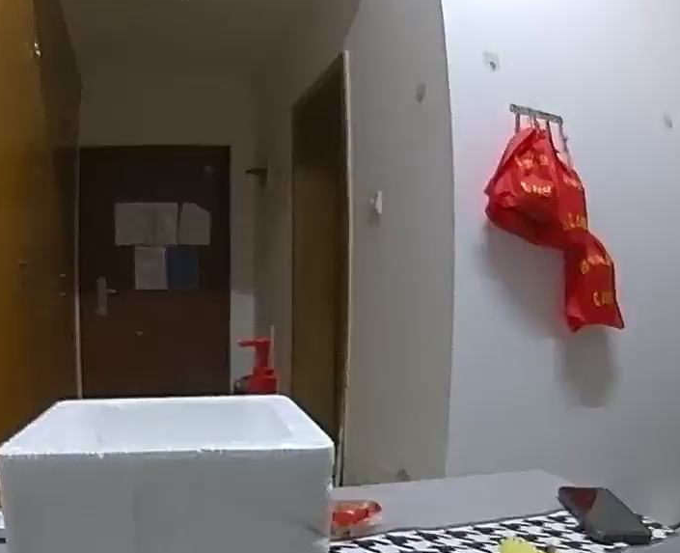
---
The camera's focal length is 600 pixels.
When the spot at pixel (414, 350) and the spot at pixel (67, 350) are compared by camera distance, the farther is the spot at pixel (67, 350).
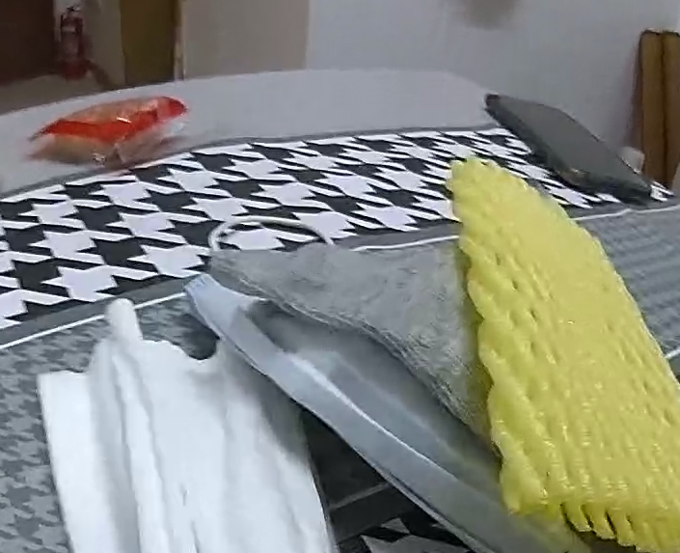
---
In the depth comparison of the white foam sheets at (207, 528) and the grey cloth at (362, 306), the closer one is the white foam sheets.
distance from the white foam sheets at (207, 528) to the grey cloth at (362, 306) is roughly 0.06 m
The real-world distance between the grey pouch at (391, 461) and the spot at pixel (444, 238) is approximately 0.17 m.
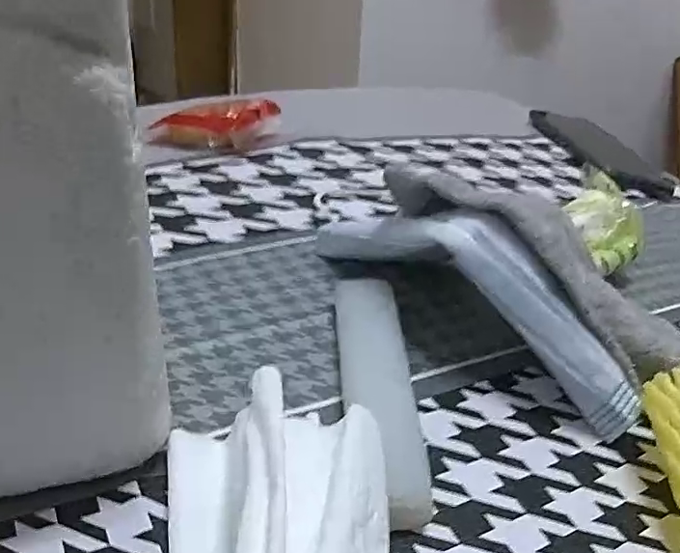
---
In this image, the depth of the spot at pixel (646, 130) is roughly 1.98 m.
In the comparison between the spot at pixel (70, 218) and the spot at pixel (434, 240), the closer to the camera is the spot at pixel (70, 218).
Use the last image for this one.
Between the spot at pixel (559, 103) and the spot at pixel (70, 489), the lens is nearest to the spot at pixel (70, 489).
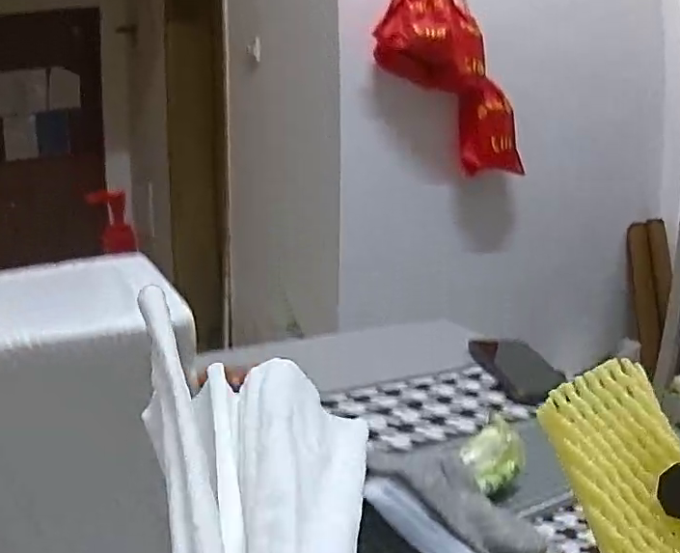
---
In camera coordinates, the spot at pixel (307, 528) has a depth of 0.09 m.
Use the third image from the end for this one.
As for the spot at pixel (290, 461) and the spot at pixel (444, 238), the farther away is the spot at pixel (444, 238).
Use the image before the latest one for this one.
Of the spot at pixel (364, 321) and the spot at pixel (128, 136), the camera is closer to the spot at pixel (128, 136).
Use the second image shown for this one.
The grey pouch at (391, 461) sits 0.12 m from the camera.
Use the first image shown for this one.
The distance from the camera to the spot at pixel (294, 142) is 3.15 m.
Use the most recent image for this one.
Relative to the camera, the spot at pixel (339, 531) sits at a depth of 0.09 m.
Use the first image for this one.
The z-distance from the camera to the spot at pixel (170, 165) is 3.98 m.
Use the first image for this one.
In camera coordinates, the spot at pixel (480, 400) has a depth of 1.64 m.
